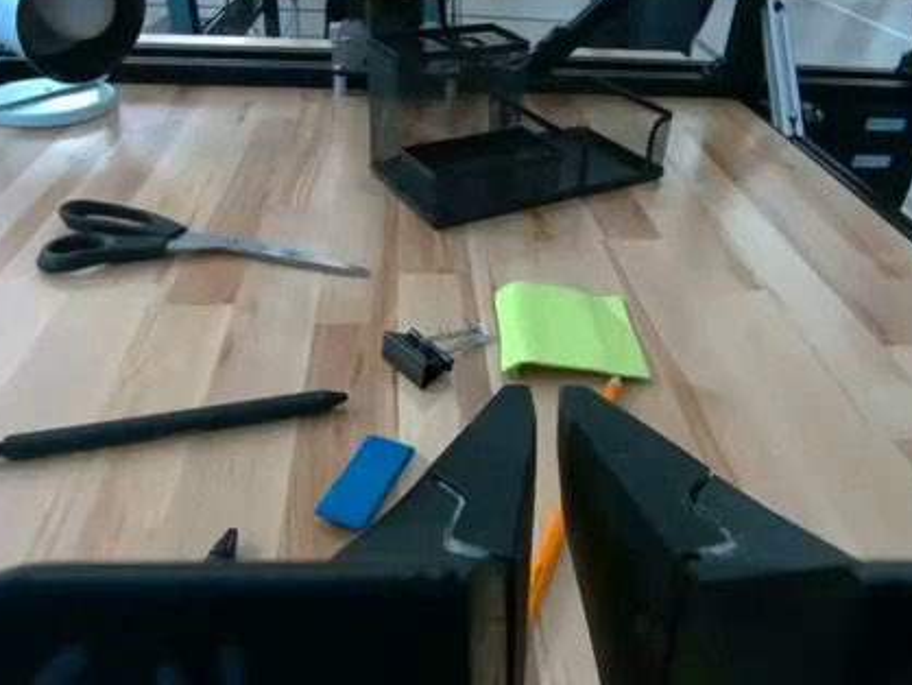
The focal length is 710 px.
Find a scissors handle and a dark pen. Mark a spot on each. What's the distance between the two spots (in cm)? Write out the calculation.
Scissors handle: at (88, 214), depth ≈ 43.3 cm
Dark pen: at (243, 413), depth ≈ 30.6 cm
Gap in the image plane ≈ 17.4 cm
Depth gap = 43.3 − 30.6 = 12.7 cm
Distance = √(gap in the image plane² + depth gap²) = √(17.4² + 12.7²) = 21.5 cm
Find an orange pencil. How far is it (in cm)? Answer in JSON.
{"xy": [548, 553], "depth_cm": 26.2}
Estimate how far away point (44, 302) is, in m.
0.371
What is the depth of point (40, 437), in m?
0.284
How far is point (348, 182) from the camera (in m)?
0.516
